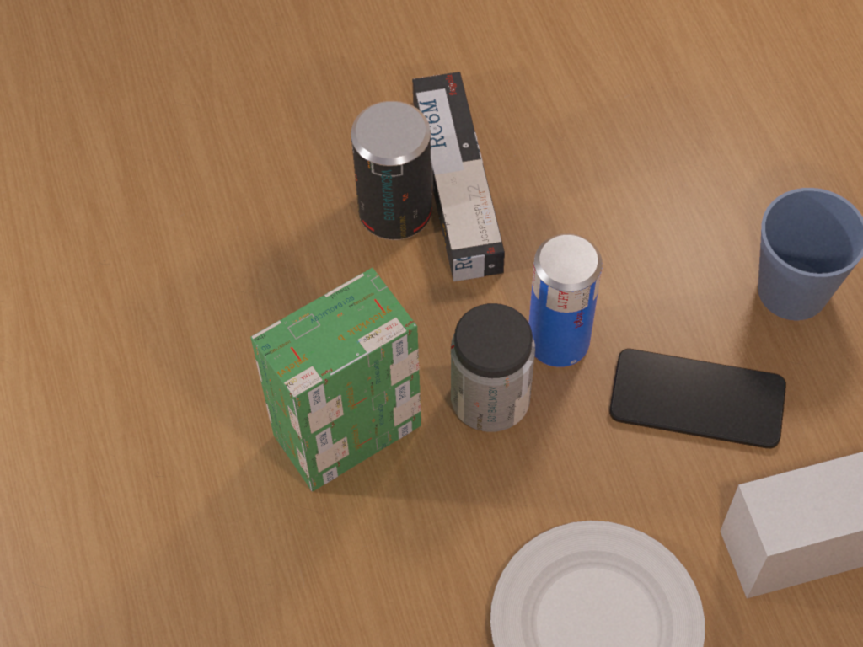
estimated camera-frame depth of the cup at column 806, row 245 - 1.33 m.
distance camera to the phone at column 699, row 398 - 1.28 m.
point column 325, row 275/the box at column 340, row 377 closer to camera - The box at column 340, row 377.
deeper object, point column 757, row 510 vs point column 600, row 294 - Point column 600, row 294.
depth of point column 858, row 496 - 1.15 m.
